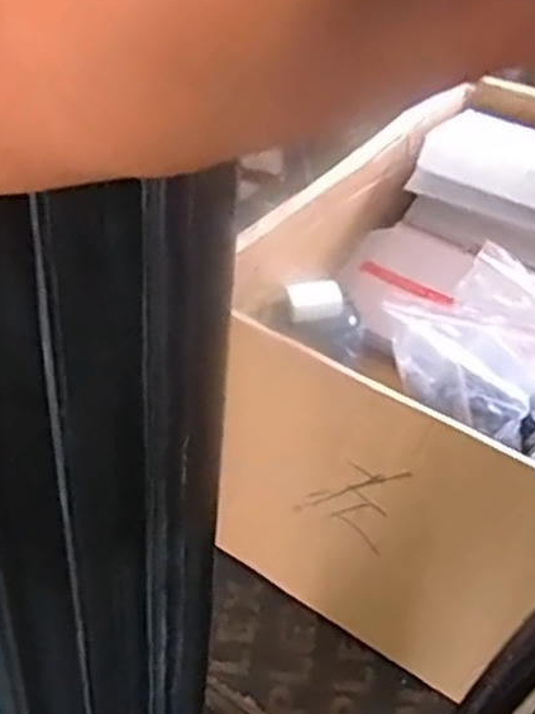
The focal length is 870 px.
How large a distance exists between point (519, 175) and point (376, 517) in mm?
540

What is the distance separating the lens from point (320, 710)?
0.696 meters

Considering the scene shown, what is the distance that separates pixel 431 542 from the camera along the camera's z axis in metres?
0.681

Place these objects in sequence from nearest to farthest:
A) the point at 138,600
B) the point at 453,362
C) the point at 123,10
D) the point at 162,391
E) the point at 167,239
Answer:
the point at 123,10
the point at 167,239
the point at 162,391
the point at 138,600
the point at 453,362

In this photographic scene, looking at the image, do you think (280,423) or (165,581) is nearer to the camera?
(165,581)

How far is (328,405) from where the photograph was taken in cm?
73.7

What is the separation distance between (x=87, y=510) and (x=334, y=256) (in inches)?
24.63

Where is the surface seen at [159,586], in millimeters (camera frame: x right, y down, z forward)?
(-73, 156, 576)

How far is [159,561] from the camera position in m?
0.563

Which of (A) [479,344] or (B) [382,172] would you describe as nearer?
(A) [479,344]

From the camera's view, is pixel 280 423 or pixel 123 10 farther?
pixel 280 423

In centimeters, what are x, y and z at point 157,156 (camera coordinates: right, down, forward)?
(-1.9, -3.4, 15.7)

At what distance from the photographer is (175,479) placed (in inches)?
20.89

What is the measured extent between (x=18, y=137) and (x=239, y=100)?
0.132 feet

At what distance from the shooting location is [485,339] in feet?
2.672

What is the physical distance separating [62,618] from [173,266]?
21.8 cm

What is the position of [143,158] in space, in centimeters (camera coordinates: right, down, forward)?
(-2.2, -3.3, 15.8)

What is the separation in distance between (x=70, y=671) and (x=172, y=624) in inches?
4.08

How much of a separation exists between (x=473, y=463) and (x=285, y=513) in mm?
187

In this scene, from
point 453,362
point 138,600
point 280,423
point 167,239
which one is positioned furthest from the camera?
point 453,362

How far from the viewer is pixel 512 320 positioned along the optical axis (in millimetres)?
801

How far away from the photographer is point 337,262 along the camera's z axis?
105.6 centimetres

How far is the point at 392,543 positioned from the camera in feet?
2.320
